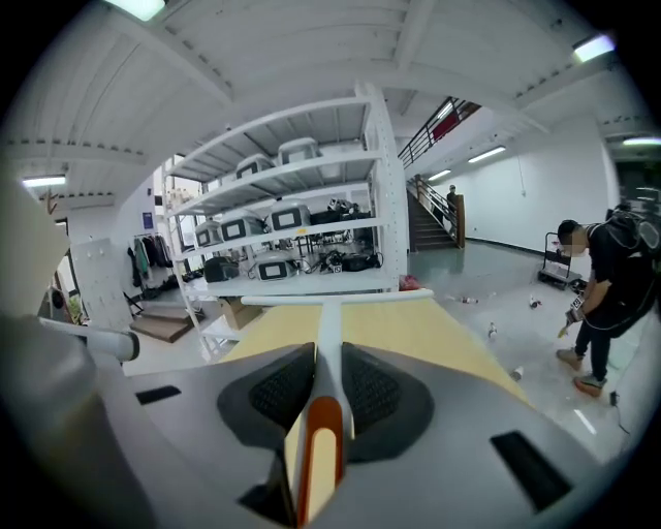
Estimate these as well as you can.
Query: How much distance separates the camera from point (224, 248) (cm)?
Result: About 107.0 cm from the camera.
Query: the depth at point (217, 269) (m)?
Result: Somewhere near 1.426 m.
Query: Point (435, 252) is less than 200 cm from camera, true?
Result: No
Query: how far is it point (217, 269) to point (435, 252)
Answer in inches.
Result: Close to 158.2 in.
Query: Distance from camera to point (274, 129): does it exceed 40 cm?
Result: Yes
